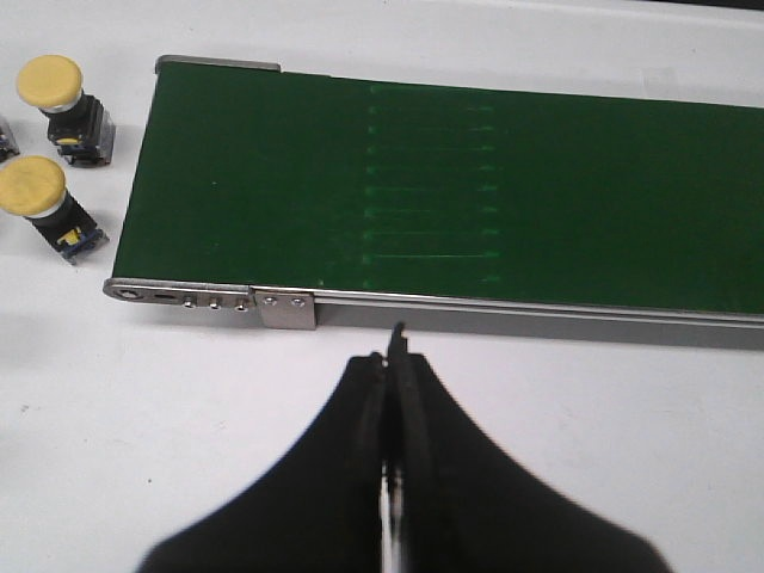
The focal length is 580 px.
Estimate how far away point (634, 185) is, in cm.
36.9
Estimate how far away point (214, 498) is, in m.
0.346
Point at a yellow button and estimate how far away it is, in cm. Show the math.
Location: (49, 82)
Edges: (17, 81), (81, 81)
Size in the image = 81 − 17 = 64 px
Real size ≈ 3.7 cm
Depth = focal length × real size ÷ size in the image = 580 × 3.7 ÷ 64 = 33.5 cm
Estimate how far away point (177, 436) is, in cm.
35.8
